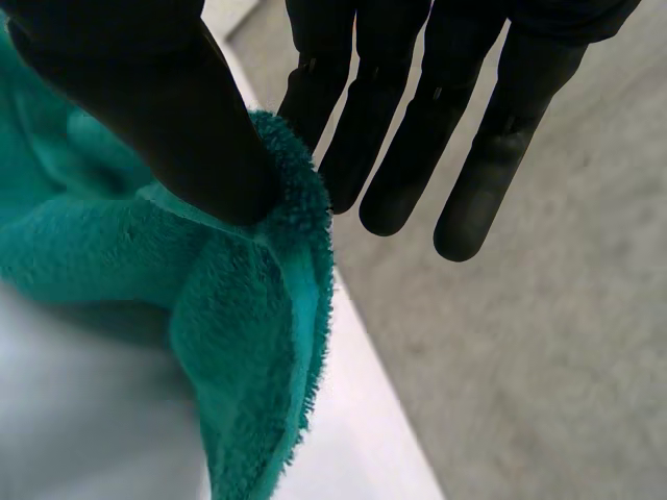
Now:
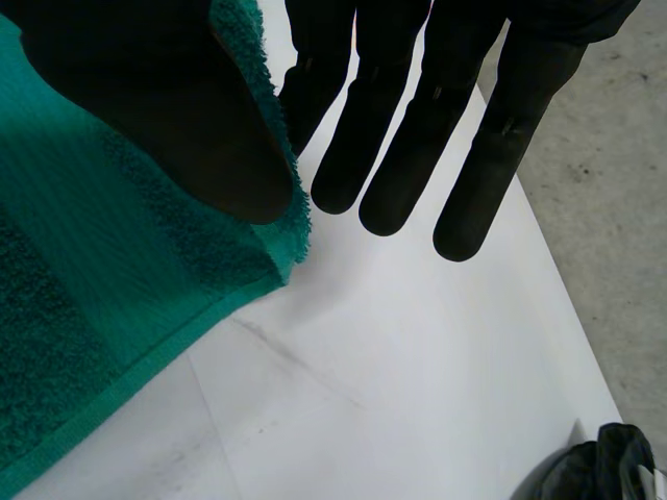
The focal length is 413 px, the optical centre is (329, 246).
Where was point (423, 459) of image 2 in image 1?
out of view
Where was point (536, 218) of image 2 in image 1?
[391, 384]
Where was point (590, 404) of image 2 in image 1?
out of view
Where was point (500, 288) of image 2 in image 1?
[332, 464]
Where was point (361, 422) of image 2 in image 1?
out of view
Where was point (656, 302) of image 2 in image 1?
[483, 456]
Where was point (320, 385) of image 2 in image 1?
out of view
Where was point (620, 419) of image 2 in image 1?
out of view
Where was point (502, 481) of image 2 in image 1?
out of view
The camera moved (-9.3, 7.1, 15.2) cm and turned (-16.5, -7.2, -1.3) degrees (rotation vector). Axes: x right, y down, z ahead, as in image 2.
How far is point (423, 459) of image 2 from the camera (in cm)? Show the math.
Match in image 1: out of view, so can't triangulate
Depth ≈ 21.5 cm
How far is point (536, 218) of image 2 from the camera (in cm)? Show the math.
Match in image 1: (391, 384)
Lens distortion: small
With the camera's turn undone = (391, 384) rotated by (16.5, 7.2, 1.3) degrees = (439, 264)
Disparity in x = 439 - 536 = -97 px
Pixels from centre = 439 - 329 = 110 px
Depth = (focal length * move right - pixels from centre * move ahead) / disparity = (413 * (-9.3) - 110 * 15.2) / (-97) = (-3840.9 - 1672) / (-97) = -5512.9 / (-97) = 56.8 cm
